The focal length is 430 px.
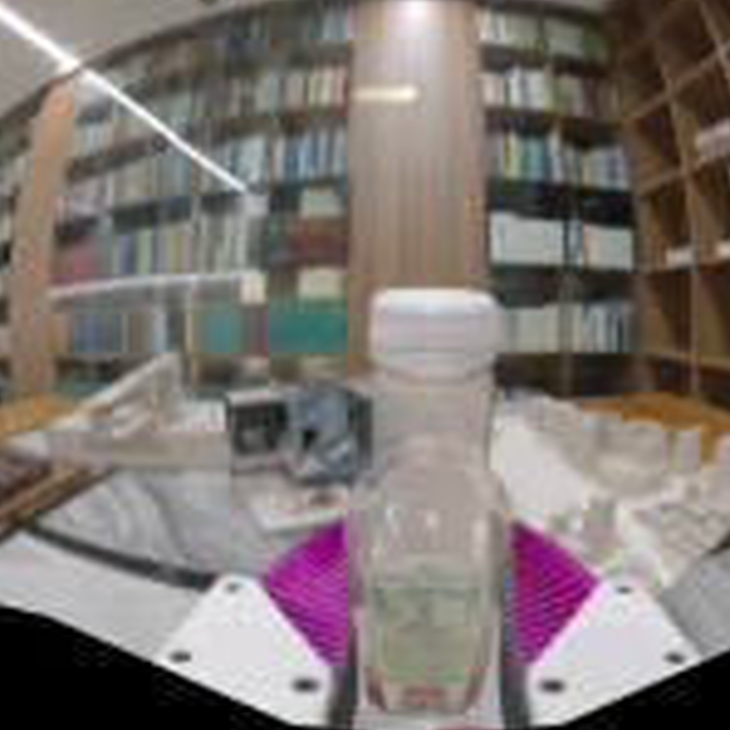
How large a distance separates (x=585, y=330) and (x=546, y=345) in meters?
0.267

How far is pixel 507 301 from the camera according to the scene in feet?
7.695

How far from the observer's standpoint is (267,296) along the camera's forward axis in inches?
92.83

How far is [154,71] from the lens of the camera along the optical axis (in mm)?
2224

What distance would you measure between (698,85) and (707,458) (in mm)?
1865

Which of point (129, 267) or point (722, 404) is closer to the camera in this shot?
point (722, 404)

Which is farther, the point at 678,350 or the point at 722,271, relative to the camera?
the point at 678,350

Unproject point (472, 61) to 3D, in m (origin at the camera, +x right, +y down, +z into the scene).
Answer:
(0.588, -1.856, 2.070)

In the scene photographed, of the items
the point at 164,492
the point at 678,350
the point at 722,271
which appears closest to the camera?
the point at 164,492

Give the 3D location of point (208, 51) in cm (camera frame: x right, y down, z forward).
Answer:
(-117.8, -210.0, 218.1)

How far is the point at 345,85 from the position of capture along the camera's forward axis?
2161 mm

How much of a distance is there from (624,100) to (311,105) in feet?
6.483

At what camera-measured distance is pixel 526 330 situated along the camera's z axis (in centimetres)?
225.4

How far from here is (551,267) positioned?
7.468 ft

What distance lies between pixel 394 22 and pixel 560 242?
178.8 centimetres

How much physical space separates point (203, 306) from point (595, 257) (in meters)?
2.292

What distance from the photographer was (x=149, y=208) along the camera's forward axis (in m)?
2.345

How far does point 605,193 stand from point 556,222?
16.39 inches

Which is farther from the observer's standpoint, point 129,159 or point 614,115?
point 129,159

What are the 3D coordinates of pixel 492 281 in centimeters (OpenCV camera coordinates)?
(72.1, -47.9, 234.5)

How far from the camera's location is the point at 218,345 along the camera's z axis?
2.379 m

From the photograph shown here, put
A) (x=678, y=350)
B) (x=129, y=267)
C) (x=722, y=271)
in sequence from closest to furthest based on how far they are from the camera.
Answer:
(x=722, y=271) → (x=678, y=350) → (x=129, y=267)

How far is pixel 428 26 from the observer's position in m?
2.059
